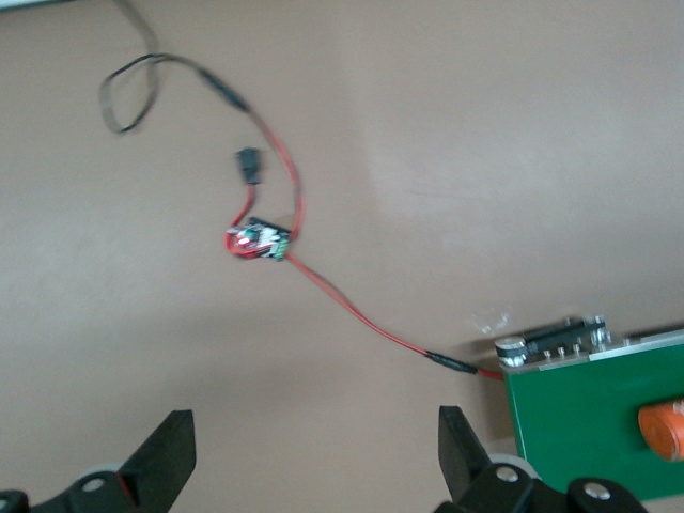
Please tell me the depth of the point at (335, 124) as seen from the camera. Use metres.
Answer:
It's roughly 0.450 metres from the lens.
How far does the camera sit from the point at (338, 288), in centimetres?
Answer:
The depth is 45.8 centimetres.
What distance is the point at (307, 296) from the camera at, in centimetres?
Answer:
Maybe 45.9 centimetres.
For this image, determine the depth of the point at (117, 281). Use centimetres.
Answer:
The depth is 45.8 centimetres.
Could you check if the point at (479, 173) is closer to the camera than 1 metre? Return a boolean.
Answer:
true
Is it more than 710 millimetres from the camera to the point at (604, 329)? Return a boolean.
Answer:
false
